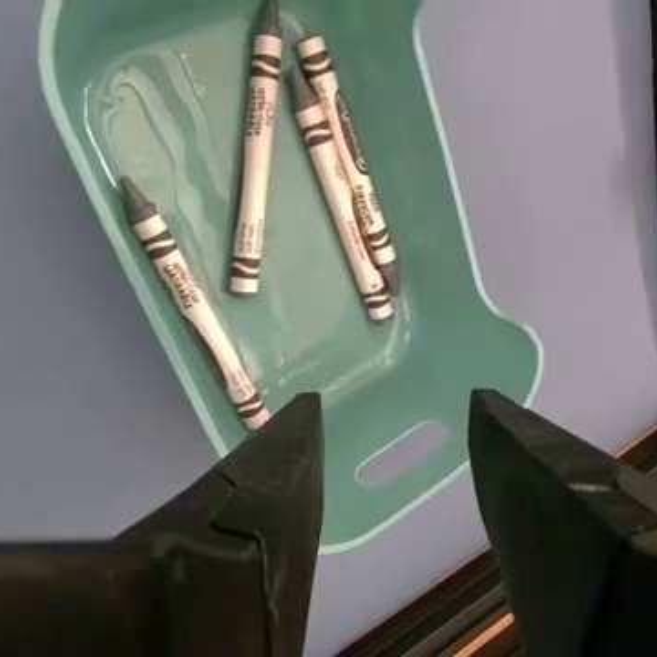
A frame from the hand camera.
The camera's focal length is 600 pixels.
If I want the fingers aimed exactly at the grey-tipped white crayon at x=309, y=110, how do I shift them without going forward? Left by 20 mm, then up by 53 mm
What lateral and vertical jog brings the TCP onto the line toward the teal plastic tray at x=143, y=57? Left by 66 mm, then up by 68 mm
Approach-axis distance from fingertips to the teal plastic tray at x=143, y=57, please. 89 mm
